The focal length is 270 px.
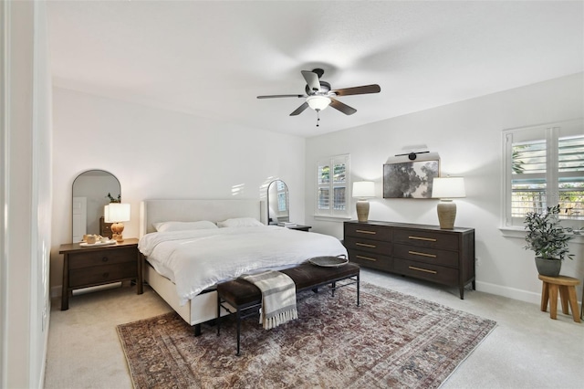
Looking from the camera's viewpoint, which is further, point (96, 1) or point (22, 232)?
point (96, 1)

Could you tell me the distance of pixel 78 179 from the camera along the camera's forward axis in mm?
3645

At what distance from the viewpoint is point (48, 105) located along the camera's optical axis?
8.67 feet

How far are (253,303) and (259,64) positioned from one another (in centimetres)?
236

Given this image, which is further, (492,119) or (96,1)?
(492,119)

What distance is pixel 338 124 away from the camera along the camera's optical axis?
5.22m

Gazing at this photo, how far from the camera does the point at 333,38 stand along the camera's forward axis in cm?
239

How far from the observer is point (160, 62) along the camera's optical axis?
283 cm

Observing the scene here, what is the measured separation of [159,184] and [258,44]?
286 centimetres

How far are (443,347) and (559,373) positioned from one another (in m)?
0.74

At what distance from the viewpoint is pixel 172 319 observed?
2.83 m

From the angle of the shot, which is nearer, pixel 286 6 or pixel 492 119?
pixel 286 6

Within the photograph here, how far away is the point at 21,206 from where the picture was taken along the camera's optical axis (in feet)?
3.24

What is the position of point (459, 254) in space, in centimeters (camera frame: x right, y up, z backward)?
(212, -76, -343)

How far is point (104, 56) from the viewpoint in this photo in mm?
2697

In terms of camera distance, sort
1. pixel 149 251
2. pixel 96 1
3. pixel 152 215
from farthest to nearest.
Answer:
pixel 152 215 → pixel 149 251 → pixel 96 1

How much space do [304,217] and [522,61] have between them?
15.1 ft

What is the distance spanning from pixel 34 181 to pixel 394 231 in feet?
13.2

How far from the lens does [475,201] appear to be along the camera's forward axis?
382 cm

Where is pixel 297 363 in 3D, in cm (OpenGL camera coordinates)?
(4, -130, -208)

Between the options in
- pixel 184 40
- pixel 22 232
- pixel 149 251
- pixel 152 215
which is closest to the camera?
pixel 22 232

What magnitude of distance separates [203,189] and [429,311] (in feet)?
12.7

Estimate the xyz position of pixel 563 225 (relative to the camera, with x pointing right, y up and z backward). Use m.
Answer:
(3.15, -0.35, -3.14)
